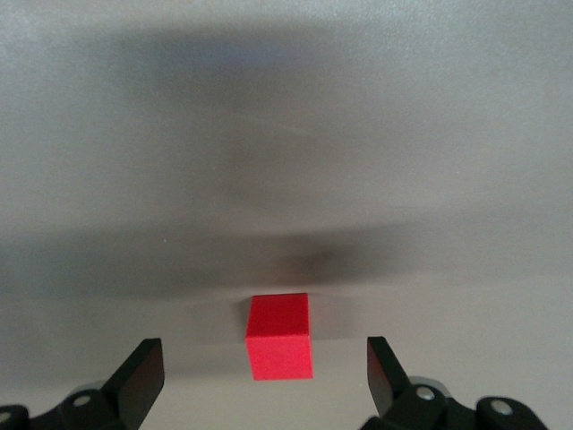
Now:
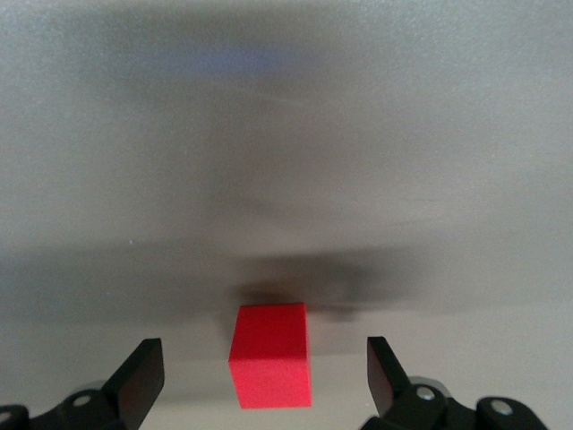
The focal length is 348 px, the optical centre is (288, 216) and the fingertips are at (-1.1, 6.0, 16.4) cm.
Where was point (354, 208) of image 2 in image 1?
[352, 194]
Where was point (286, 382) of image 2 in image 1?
[292, 357]
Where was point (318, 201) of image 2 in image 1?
[319, 188]
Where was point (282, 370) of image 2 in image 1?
[290, 347]
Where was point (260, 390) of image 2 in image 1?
[271, 364]
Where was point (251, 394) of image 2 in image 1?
[263, 367]
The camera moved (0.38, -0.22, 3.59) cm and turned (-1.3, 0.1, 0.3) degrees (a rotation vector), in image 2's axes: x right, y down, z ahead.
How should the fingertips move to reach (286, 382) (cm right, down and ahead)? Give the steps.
Match in image 1: (292, 357)
Lens distortion: small
With the camera's turn undone = (292, 357) rotated by (1.3, -0.1, -0.3) degrees = (292, 348)
Parallax in y = 348 − 382 = -34 px
Pixels from centre = 348 − 216 = 132 px
Depth = (focal length × move down − pixels from centre × move ahead) / parallax = (348 × (-0.22) − 132 × 3.59) / (-34) = (-76.56 − 473.88) / (-34) = -550.44 / (-34) = 16.2 cm
Right of the camera = (x − centre x) × depth / focal length = (286 − 288) × 16.2 / 348 = -0.1 cm
Down from the camera = (y − centre y) × depth / focal length = (382 − 216) × 16.2 / 348 = 7.7 cm
From the fingertips = (right, down, depth) − fingertips = (-0.1, 7.7, 16.2) − (-1.1, 6.0, 16.4) = (1.0, 1.7, -0.2) cm
Would closing now pinch that exact spot? maybe
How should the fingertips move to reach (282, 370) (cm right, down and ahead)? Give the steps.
Match in image 1: (290, 347)
Lens distortion: small
With the camera's turn undone = (290, 347) rotated by (1.3, -0.1, -0.3) degrees = (290, 338)
Parallax in y = 338 − 370 = -32 px
Pixels from centre = 338 − 216 = 122 px
Depth = (focal length × move down − pixels from centre × move ahead) / parallax = (348 × (-0.22) − 122 × 3.59) / (-32) = (-76.56 − 437.98) / (-32) = -514.54 / (-32) = 16.1 cm
Right of the camera = (x − centre x) × depth / focal length = (282 − 288) × 16.1 / 348 = -0.3 cm
Down from the camera = (y − centre y) × depth / focal length = (370 − 216) × 16.1 / 348 = 7.1 cm
From the fingertips = (right, down, depth) − fingertips = (-0.3, 7.1, 16.1) − (-1.1, 6.0, 16.4) = (0.8, 1.1, -0.3) cm
Would closing now pinch that exact spot? maybe
